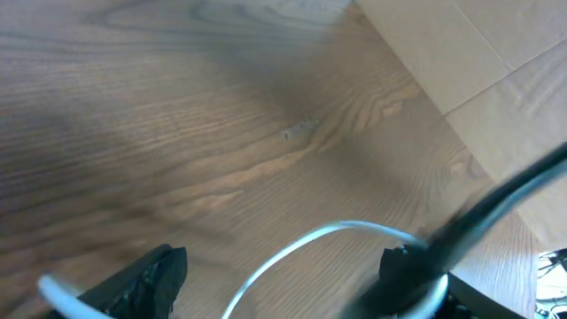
Of the spot at pixel [531, 231] and the spot at pixel [301, 295], the more remote from the camera is the spot at pixel [531, 231].
Seen from the camera, the spot at pixel [147, 52] lies at a depth of 331 mm.
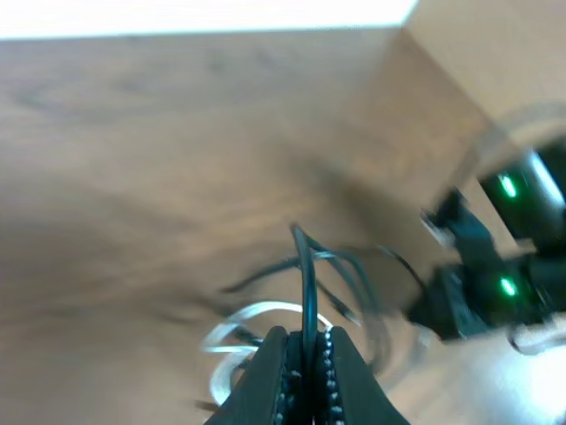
Of the spot at pixel [190, 371] and the spot at pixel [294, 64], the more remote from the camera is the spot at pixel [294, 64].
Seen from the camera, the spot at pixel [159, 39] lies at a depth of 556 mm.
